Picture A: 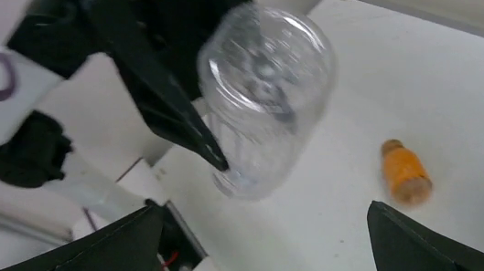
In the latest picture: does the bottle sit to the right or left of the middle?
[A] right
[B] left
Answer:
A
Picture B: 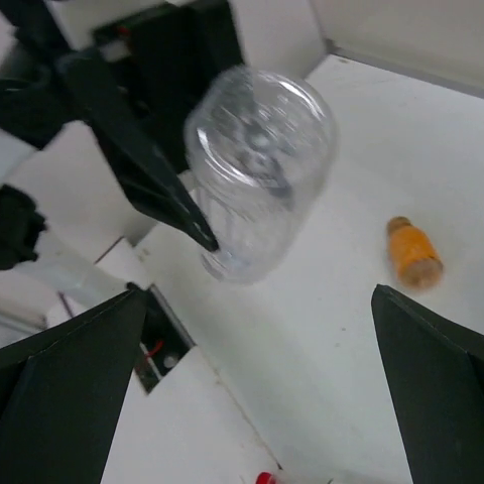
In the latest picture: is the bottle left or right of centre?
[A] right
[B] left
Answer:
A
